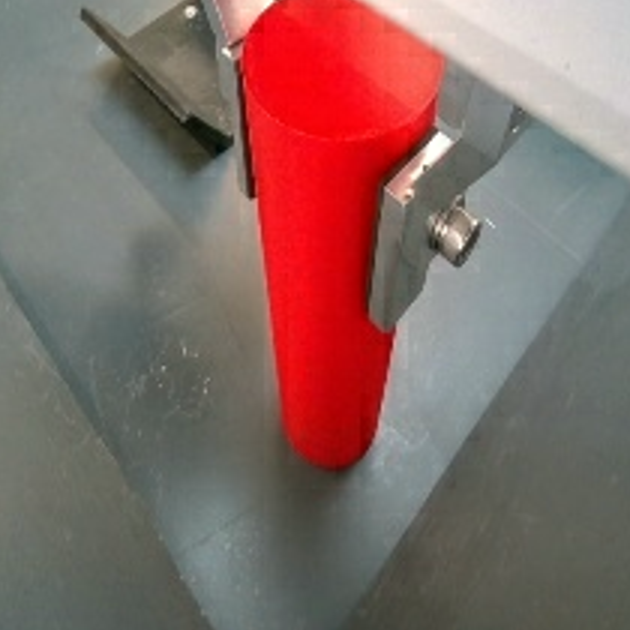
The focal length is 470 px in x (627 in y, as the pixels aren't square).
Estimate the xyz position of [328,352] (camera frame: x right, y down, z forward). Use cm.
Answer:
(0.5, 1.0, 16.6)

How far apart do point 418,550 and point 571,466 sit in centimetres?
6.4

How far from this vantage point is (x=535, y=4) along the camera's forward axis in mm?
65

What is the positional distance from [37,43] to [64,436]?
27.8 cm

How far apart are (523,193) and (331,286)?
0.212 metres

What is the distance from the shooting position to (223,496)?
221 millimetres

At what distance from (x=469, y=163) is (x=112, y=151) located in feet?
0.904

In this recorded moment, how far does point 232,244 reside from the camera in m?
0.282

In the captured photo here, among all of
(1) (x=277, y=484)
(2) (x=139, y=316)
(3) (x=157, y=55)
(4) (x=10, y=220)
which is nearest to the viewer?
(1) (x=277, y=484)

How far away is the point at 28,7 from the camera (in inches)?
15.10

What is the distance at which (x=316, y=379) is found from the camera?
179mm

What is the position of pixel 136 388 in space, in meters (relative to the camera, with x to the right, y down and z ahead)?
(-0.094, 0.029, 0.243)

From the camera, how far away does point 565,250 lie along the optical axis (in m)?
0.284

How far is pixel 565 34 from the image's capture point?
64mm

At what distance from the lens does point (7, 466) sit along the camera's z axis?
0.196 metres

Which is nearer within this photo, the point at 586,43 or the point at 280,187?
the point at 586,43

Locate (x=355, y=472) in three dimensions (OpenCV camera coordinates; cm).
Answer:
(1.9, 5.7, 22.7)

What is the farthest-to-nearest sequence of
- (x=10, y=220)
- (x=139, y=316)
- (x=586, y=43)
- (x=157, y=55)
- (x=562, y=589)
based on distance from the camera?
(x=157, y=55), (x=10, y=220), (x=139, y=316), (x=562, y=589), (x=586, y=43)

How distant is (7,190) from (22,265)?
53 mm

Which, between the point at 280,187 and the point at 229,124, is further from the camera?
the point at 229,124

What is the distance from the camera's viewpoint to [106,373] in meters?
0.246

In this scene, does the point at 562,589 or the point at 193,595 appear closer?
the point at 562,589

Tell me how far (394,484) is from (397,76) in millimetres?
152
